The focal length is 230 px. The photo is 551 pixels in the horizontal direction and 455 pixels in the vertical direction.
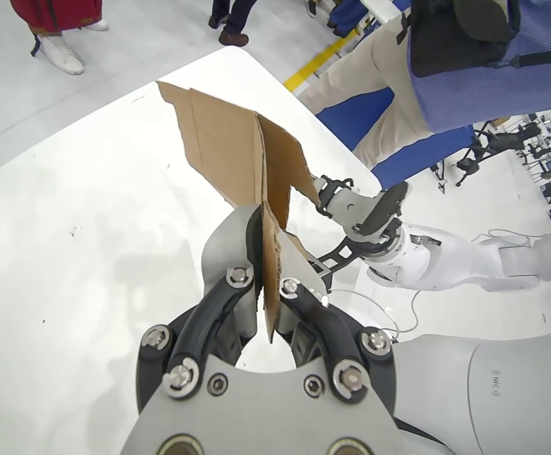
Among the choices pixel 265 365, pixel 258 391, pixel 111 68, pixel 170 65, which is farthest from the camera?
pixel 170 65

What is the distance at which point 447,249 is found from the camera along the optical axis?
1.110 feet

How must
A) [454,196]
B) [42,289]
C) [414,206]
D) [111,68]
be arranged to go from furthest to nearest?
[454,196]
[414,206]
[111,68]
[42,289]

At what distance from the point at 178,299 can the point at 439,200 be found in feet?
9.706

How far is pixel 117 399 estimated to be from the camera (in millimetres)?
255

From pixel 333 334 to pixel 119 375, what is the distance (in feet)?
1.068

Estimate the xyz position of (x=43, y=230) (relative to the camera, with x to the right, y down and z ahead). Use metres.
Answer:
(-0.305, 0.003, 0.270)

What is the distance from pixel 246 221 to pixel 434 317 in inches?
87.37

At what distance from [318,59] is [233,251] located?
2.812 meters

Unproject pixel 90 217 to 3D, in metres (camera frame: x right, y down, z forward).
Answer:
(-0.264, -0.014, 0.302)

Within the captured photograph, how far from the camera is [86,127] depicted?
33.7cm

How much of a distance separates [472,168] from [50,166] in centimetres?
388.1

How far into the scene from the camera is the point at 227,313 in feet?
0.260

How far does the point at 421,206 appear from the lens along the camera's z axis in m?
2.261

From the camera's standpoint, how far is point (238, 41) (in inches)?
64.95

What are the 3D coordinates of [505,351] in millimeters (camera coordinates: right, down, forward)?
(374, 201, 351)

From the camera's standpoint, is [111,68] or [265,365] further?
[111,68]

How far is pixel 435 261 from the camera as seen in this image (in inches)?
13.42

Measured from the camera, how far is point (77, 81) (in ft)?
3.315

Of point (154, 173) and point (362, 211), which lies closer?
point (362, 211)

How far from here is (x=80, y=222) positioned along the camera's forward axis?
0.967 ft

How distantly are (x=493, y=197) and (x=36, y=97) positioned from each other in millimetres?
5171

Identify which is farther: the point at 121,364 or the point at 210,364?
the point at 121,364
